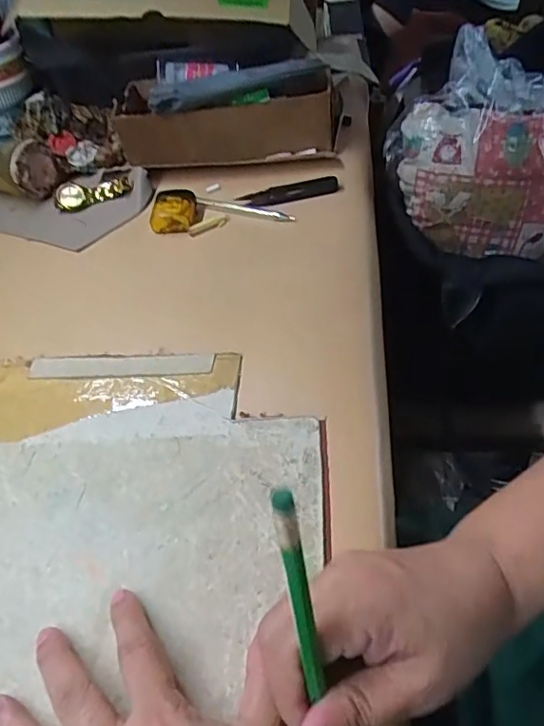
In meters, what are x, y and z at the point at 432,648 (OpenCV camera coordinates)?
(0.060, 0.106, 0.207)

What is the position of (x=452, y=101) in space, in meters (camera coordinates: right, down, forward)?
(0.166, -0.241, 0.509)

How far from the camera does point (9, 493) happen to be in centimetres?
33.9

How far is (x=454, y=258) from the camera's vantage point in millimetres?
564

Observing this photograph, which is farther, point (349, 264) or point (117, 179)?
point (117, 179)

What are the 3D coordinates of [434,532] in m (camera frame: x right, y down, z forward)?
(0.253, 0.264, 0.865)

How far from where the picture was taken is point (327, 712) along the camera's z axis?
0.670ft

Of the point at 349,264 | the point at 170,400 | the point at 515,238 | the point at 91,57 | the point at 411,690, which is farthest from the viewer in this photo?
the point at 91,57

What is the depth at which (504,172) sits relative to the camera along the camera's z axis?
508mm

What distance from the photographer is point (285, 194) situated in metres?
0.519

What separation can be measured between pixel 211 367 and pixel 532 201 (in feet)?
1.164

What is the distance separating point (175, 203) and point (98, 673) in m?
0.383

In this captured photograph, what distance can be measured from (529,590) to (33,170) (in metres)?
0.551

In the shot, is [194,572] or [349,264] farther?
[349,264]

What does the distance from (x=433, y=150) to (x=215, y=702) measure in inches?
18.76

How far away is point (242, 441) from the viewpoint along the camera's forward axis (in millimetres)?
345

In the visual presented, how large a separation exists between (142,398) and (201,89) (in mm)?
315

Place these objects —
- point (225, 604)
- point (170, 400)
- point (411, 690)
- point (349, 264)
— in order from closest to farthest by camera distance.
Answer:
point (411, 690) → point (225, 604) → point (170, 400) → point (349, 264)

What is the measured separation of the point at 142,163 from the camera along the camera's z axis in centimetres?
58.1

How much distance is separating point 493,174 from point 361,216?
0.411 ft

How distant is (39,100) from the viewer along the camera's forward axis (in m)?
0.596

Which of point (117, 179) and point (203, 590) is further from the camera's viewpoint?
point (117, 179)

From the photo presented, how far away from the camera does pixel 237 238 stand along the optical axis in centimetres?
49.9
